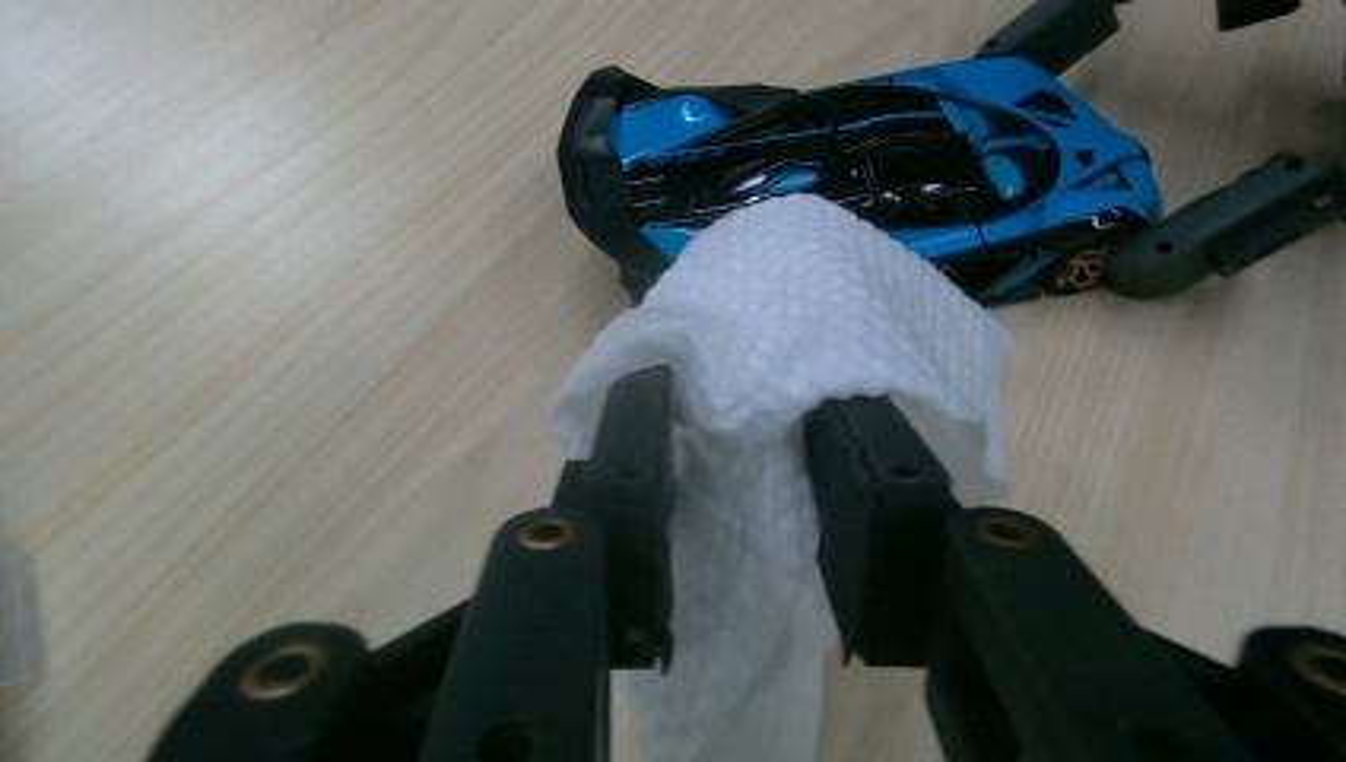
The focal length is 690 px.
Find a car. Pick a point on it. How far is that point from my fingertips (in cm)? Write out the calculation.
Where the fingertips would meet: pixel (732, 427), depth ≈ 11.4 cm
Car: pixel (966, 153), depth ≈ 16.3 cm
Forward = object depth − fingertip depth = 16.3 − 11.4 = 4.9 cm
Right of the fingertips ≈ 6.0 cm
Down from the fingertips ≈ -6.2 cm
Distance = √(forward² + right² + down²) = √(4.9² + 6.0² + (-6.2)²) = 9.9 cm
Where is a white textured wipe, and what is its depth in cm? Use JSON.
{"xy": [798, 315], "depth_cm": 9.9}
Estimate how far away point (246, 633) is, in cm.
13.3
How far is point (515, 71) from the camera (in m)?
0.225
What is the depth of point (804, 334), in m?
0.097
